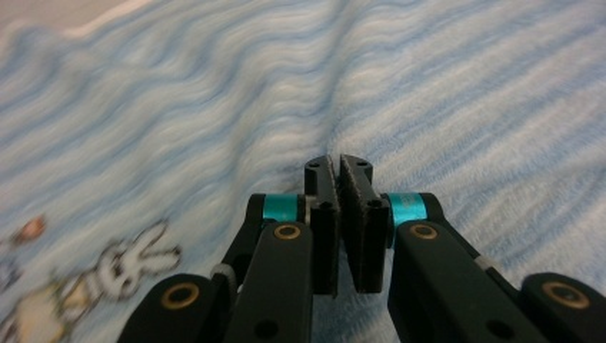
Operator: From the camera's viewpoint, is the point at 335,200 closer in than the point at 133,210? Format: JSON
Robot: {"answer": true}
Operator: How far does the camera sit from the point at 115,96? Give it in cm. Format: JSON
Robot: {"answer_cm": 16.4}
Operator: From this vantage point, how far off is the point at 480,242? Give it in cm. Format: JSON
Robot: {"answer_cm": 12.4}
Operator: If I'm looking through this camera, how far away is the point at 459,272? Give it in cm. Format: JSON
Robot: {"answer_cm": 5.6}
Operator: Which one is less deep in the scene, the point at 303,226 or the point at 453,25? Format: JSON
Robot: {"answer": "point at 303,226"}
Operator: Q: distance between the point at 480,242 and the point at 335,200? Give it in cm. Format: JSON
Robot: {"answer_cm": 8.0}
